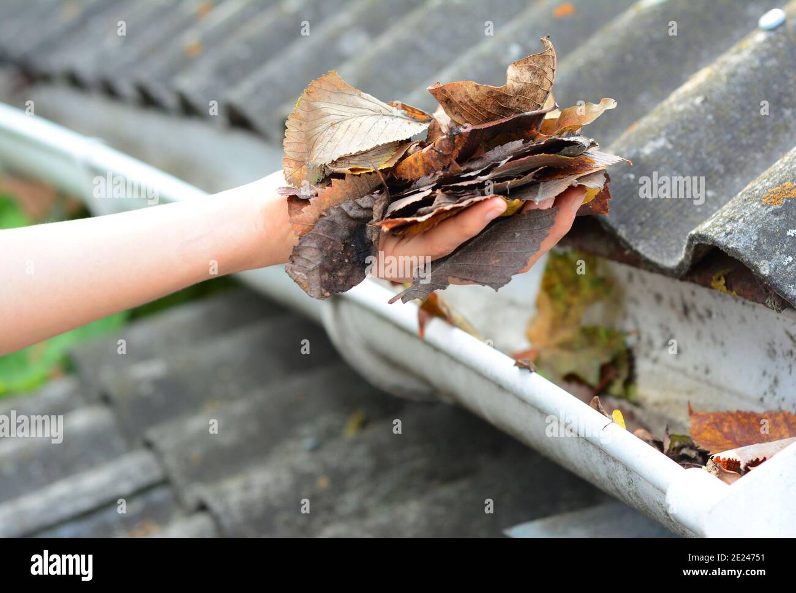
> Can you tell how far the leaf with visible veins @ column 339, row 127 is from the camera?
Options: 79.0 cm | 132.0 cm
79.0 cm
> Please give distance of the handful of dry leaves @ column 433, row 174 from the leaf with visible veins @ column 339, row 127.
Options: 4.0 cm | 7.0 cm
7.0 cm
